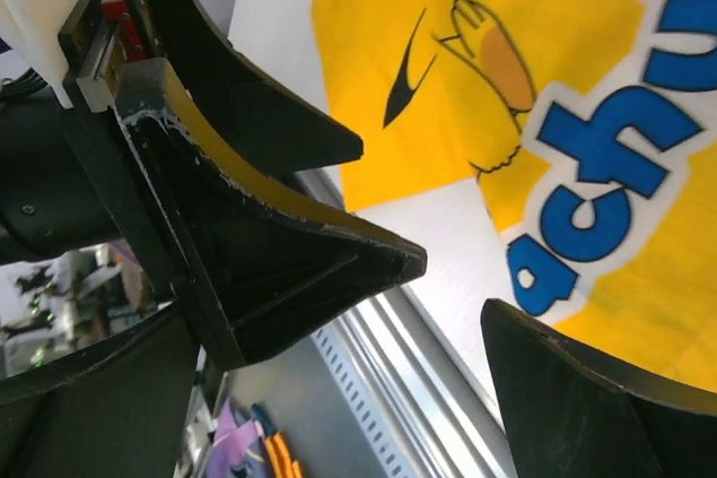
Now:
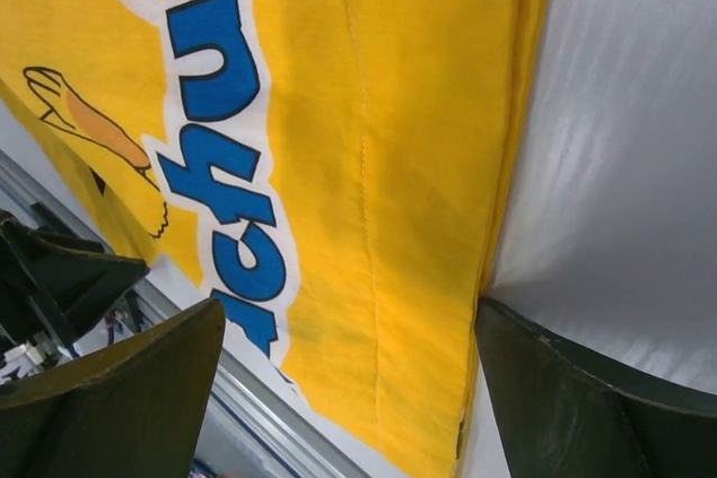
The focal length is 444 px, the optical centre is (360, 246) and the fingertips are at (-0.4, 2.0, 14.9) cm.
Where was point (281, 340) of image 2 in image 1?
[573, 302]
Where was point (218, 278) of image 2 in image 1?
[536, 226]
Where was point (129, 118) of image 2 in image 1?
[551, 64]
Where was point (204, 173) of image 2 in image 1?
[609, 132]
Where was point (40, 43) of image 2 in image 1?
out of view
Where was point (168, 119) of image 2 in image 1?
[612, 76]
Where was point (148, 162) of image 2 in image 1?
[530, 106]
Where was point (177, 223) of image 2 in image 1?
[521, 166]
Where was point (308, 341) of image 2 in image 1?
[603, 311]
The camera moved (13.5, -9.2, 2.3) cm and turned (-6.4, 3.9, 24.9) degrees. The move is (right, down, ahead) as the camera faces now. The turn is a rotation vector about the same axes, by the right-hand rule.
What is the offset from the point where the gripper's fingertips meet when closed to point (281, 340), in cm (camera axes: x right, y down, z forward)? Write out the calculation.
In image 1: (573, 302)
Lens distortion: small
With the camera's turn undone = (573, 302) rotated by (6.4, -3.9, -24.9) degrees = (532, 167)
Shift in x = 532 - 281 = 251 px
Pixels from centre = 532 - 360 = 172 px
Depth = (focal length * move right - pixels from centre * move ahead) / shift = (444 * 13.5 - 172 * 2.3) / 251 = (5994 - 395.6) / 251 = 5598.4 / 251 = 22.3 cm
Right of the camera = (x - centre x) * depth / focal length = (281 - 360) * 22.3 / 444 = -4.0 cm
Down from the camera = (y - centre y) * depth / focal length = (340 - 246) * 22.3 / 444 = 4.7 cm
From the fingertips = (right, down, depth) - fingertips = (-4.0, 4.7, 22.3) - (-0.4, 2.0, 14.9) = (-3.6, 2.7, 7.4) cm
Would closing now pinch that exact spot? no
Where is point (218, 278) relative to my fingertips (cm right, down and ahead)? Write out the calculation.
In image 1: (536, 226)
Lens distortion: small
With the camera's turn undone = (536, 226) rotated by (6.4, -3.9, -24.9) degrees = (471, 112)
Shift in x = 471 - 218 = 253 px
Pixels from centre = 471 - 360 = 111 px
Depth = (focal length * move right - pixels from centre * move ahead) / shift = (444 * 13.5 - 111 * 2.3) / 253 = (5994 - 255.3) / 253 = 5738.7 / 253 = 22.7 cm
Right of the camera = (x - centre x) * depth / focal length = (218 - 360) * 22.7 / 444 = -7.3 cm
Down from the camera = (y - centre y) * depth / focal length = (278 - 246) * 22.7 / 444 = 1.6 cm
From the fingertips = (right, down, depth) - fingertips = (-7.3, 1.6, 22.7) - (-0.4, 2.0, 14.9) = (-6.9, -0.4, 7.8) cm
Would closing now pinch that exact spot? no
